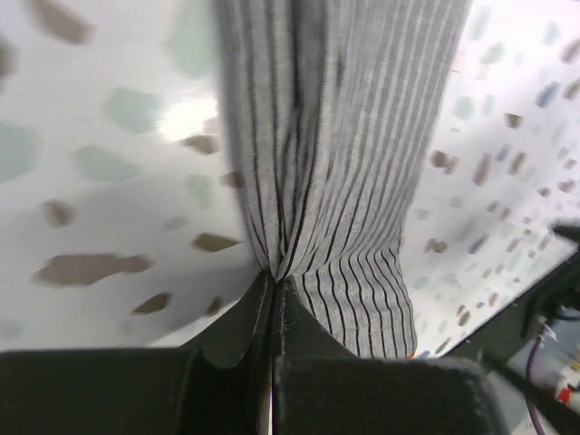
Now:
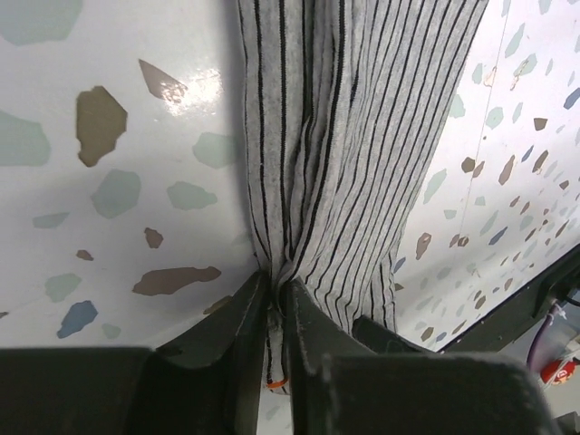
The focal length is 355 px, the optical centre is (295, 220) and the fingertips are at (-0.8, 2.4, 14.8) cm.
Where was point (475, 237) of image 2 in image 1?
[452, 244]
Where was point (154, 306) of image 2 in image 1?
[65, 300]
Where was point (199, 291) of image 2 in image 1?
[126, 285]
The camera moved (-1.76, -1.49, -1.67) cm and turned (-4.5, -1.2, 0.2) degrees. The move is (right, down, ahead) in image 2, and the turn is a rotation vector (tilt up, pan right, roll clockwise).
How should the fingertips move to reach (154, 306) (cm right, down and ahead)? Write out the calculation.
Same point in image 1: (65, 300)
Lens distortion: small
Corrected for the turn = (65, 300) rotated by (4.5, 1.2, -0.2) degrees = (79, 271)
Disparity in x = 79 - 154 = -75 px
Pixels from centre = 79 - 295 = -216 px
Depth = (focal length * move right - pixels from centre * move ahead) / disparity = (355 * (-1.76) - (-216) * (-1.67)) / (-75) = (-624.8 - 360.72) / (-75) = -985.52 / (-75) = 13.1 cm
Right of the camera = (x - centre x) * depth / focal length = (154 - 295) * 13.1 / 355 = -5.2 cm
Down from the camera = (y - centre y) * depth / focal length = (306 - 220) * 13.1 / 355 = 3.2 cm
Offset = (right, down, depth) - fingertips = (-5.2, 3.2, 13.1) - (-0.8, 2.4, 14.8) = (-4.4, 0.8, -1.7) cm
Between the fingers? maybe
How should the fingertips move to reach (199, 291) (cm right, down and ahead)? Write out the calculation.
Same point in image 1: (126, 285)
Lens distortion: small
Corrected for the turn = (126, 285) rotated by (4.5, 1.2, -0.2) degrees = (137, 257)
Disparity in x = 137 - 199 = -62 px
Pixels from centre = 137 - 295 = -158 px
Depth = (focal length * move right - pixels from centre * move ahead) / disparity = (355 * (-1.76) - (-158) * (-1.67)) / (-62) = (-624.8 - 263.86) / (-62) = -888.66 / (-62) = 14.3 cm
Right of the camera = (x - centre x) * depth / focal length = (199 - 295) * 14.3 / 355 = -3.9 cm
Down from the camera = (y - centre y) * depth / focal length = (291 - 220) * 14.3 / 355 = 2.9 cm
Offset = (right, down, depth) - fingertips = (-3.9, 2.9, 14.3) - (-0.8, 2.4, 14.8) = (-3.1, 0.5, -0.5) cm
Between the fingers? maybe
